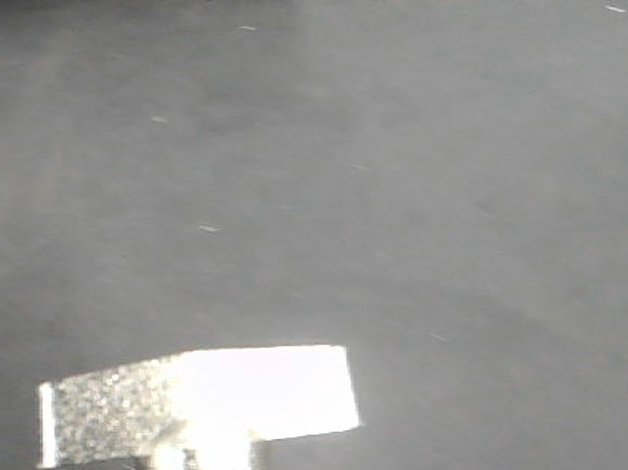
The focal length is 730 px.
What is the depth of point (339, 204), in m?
0.55
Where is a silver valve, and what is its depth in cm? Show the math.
Pixel: (195, 413)
Edges: (43, 446), (354, 403)
Size in pixels = sqrt((354 - 43)^2 + (446 - 403)^2) = 314 px
True size ≈ 4.8 cm
Distance = focal length * true size / size in pixels = 730 * 4.8 / 314 = 11.2 cm
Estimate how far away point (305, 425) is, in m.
0.11
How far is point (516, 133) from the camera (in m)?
0.59
